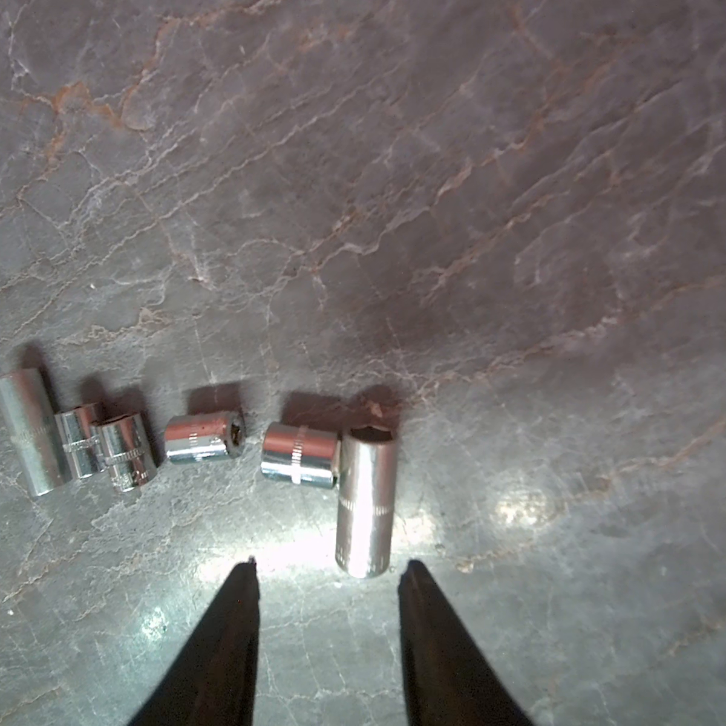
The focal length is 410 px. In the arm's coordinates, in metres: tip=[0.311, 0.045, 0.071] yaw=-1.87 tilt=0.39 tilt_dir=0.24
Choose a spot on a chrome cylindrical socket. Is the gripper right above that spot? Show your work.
Chrome cylindrical socket: at (368, 444)
Going straight down, the gripper lands at: (353, 500)
Error right in the picture ≈ 0.005 m
Error up in the picture ≈ 0.018 m
Picture right, in the arm's axes = (cos(yaw), sin(yaw)) = (cos(-1.87), sin(-1.87)) = (-0.295, -0.956)
Picture up, in the arm's axes = (-sin(yaw), cos(yaw)) = (0.956, -0.295)
Move = error right × picture right + error up × picture up = 0.005 × (-0.295, -0.956) + 0.018 × (0.956, -0.295) = (0.016, -0.010) m
New position = tip + move = (0.311, 0.045) + (0.016, -0.010) = (0.327, 0.035) m
Length of the move = √(0.016² + (-0.010)²) = 0.019 m
Lined up (within 0.02 m)? 0.019 < 0.02, so yes
